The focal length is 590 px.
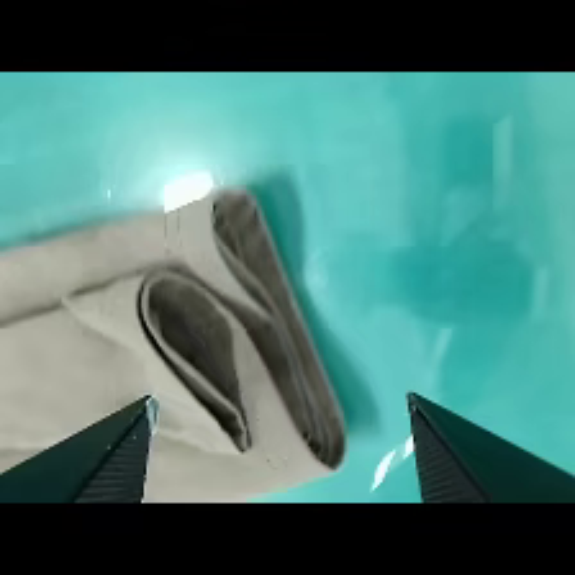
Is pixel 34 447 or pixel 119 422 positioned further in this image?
pixel 34 447

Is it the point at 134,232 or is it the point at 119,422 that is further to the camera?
the point at 134,232

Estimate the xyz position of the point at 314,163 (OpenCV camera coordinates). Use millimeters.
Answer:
(27, -66, 247)

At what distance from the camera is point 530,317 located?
23.9 centimetres

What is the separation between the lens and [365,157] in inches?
9.47

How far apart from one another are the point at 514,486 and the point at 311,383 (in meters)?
0.148

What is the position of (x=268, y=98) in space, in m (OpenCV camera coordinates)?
(0.008, -0.092, 0.245)

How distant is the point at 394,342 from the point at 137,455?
14.5cm

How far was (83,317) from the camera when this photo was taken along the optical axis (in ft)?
0.906

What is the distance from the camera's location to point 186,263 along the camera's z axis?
0.257 meters

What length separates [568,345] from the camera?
0.238m

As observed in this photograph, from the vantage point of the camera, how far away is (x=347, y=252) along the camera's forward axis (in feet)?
0.828

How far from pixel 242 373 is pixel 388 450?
0.253ft

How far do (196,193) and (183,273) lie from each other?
3.6 cm

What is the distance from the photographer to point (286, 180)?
0.252m

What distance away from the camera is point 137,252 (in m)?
0.265

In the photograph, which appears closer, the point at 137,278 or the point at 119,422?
the point at 119,422

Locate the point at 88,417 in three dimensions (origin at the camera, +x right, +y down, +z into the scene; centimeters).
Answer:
(-8.0, 4.9, 29.4)

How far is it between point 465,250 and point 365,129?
0.209ft

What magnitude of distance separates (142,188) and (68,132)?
44 mm

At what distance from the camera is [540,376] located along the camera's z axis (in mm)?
244
